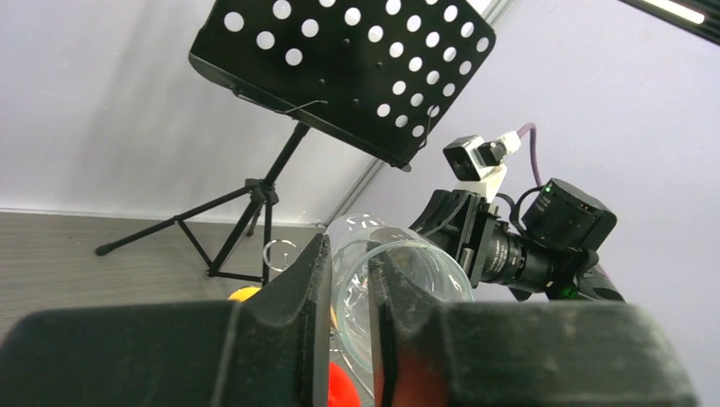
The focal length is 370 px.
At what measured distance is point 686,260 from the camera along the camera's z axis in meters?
0.685

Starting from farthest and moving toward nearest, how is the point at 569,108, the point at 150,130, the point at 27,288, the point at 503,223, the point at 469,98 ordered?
the point at 469,98, the point at 569,108, the point at 150,130, the point at 27,288, the point at 503,223

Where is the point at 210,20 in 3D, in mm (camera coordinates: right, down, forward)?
(-178, -218, 431)

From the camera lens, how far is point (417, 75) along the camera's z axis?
1.918 feet

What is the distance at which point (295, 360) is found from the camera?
2.40 inches

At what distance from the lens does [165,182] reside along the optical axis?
0.790 metres

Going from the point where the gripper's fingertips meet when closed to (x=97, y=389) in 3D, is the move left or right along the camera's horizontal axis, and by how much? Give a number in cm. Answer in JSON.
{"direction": "left", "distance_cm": 1.8}

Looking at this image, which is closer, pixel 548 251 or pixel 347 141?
pixel 548 251

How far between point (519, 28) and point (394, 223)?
0.609 meters

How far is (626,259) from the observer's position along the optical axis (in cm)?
74.2

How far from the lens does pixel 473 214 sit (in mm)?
335

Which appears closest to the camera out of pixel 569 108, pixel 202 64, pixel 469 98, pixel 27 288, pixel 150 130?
pixel 202 64

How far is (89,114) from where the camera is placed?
2.019ft

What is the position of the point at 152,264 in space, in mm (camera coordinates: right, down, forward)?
(-410, 120, 720)

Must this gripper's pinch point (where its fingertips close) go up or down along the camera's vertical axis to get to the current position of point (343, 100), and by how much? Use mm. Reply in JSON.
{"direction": "up", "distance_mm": 177}

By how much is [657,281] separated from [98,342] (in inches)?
36.11

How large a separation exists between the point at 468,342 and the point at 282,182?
0.982m

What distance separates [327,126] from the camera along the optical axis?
570 millimetres

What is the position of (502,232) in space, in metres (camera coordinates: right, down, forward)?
(0.139, 0.028, 0.357)

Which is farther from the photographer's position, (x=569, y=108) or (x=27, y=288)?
(x=569, y=108)

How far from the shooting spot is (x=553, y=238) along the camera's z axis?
357mm

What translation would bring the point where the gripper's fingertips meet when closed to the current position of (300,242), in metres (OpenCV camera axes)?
(-0.171, 0.092, 0.922)

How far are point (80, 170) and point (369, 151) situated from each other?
53.6cm

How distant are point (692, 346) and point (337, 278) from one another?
84.8cm

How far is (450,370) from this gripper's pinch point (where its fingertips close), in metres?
0.111

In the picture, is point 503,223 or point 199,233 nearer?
point 503,223

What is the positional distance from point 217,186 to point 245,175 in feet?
0.232
